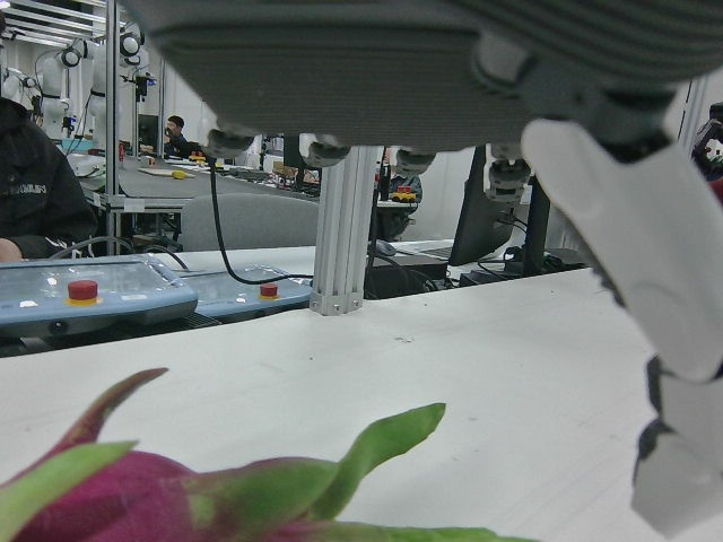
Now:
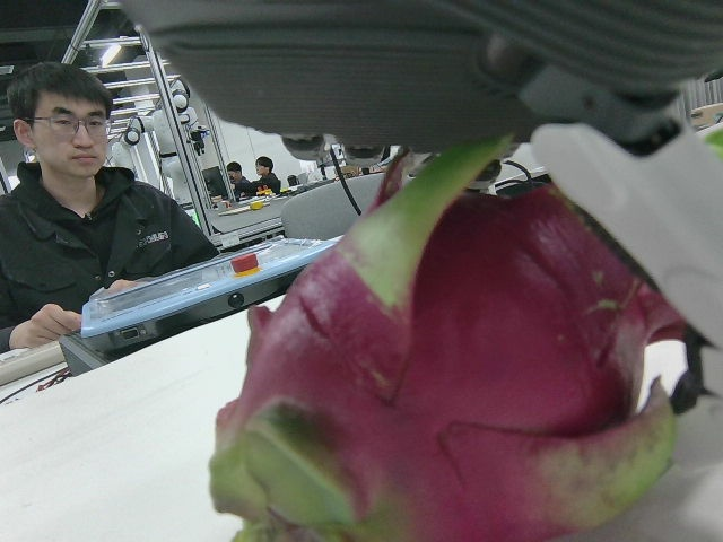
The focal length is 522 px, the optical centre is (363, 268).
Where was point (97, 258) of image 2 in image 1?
out of view
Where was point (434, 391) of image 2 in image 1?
out of view
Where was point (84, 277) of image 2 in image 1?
out of view
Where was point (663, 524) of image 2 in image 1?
out of view
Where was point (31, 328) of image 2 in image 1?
out of view
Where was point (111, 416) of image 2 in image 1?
out of view
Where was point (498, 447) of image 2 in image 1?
out of view
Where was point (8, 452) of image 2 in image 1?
out of view
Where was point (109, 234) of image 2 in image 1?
out of view
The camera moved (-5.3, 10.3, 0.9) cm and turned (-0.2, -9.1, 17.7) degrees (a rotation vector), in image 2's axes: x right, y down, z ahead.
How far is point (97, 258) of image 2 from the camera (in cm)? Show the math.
Same point in image 1: out of view, so can't triangulate
Depth by eye ≈ 122.9 cm
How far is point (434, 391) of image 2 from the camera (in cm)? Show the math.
Same point in image 1: out of view, so can't triangulate
Depth by eye ≈ 9.7 cm
